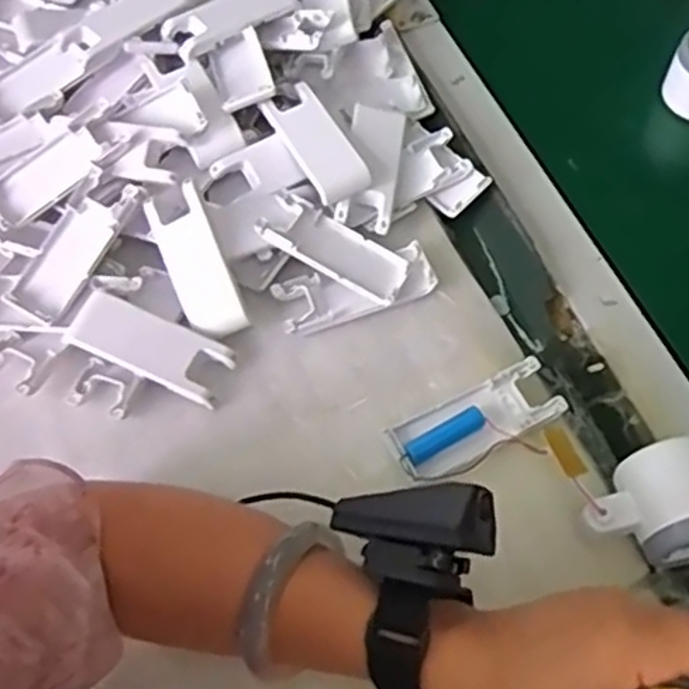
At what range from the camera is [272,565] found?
369 millimetres

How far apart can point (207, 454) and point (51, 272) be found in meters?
0.162

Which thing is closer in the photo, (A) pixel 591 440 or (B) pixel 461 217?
(A) pixel 591 440

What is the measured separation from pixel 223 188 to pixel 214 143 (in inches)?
1.25

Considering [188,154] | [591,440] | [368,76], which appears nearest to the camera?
[591,440]

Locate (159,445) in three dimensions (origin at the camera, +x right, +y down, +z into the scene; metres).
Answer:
(-0.113, 0.062, 0.494)

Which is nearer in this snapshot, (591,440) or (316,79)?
(591,440)

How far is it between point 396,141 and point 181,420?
24.4 cm

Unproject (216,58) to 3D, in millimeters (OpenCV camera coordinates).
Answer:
(-95, -211, 576)

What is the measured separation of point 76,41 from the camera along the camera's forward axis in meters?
0.568

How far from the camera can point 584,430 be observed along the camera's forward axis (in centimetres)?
48.7

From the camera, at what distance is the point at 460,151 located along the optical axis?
565 millimetres

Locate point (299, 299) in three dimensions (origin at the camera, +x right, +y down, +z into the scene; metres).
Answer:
(-0.030, -0.030, 0.529)

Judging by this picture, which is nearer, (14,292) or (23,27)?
(14,292)

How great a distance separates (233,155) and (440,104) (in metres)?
0.166

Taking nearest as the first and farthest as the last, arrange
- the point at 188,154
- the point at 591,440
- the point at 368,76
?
the point at 591,440
the point at 188,154
the point at 368,76

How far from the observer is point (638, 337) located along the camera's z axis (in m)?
0.510

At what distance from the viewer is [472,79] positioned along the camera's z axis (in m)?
0.631

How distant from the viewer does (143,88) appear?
57.4cm

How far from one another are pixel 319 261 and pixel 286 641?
24.3cm

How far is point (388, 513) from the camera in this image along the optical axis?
0.355m

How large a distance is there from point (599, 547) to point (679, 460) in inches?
2.58

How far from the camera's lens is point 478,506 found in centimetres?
34.1
